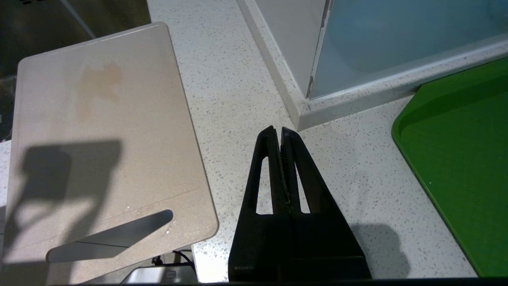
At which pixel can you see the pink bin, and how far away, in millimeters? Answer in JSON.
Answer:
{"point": null, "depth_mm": null}
At which pixel can you see the green tray, and how far away, in millimeters? Answer in JSON.
Answer:
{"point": [460, 158], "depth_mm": 317}
